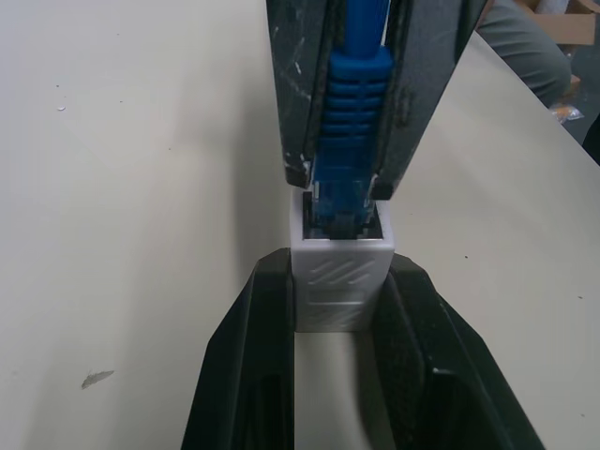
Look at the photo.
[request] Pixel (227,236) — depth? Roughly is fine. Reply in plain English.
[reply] The distance from the camera to pixel (227,236) comes out to 11 cm.
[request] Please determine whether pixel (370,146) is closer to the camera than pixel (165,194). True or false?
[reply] True
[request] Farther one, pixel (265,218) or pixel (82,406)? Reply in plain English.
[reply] Given pixel (265,218) and pixel (82,406), the farther one from the lens is pixel (265,218).
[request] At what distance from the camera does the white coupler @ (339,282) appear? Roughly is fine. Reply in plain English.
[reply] In this image, the depth of the white coupler @ (339,282) is roughly 8 cm.
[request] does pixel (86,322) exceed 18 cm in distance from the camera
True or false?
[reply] False
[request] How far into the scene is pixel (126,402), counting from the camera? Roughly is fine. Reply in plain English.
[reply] Pixel (126,402) sits 8 cm from the camera.
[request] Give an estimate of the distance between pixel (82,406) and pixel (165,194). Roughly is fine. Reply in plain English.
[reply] As the crow flies, pixel (82,406) to pixel (165,194) is 7 cm.
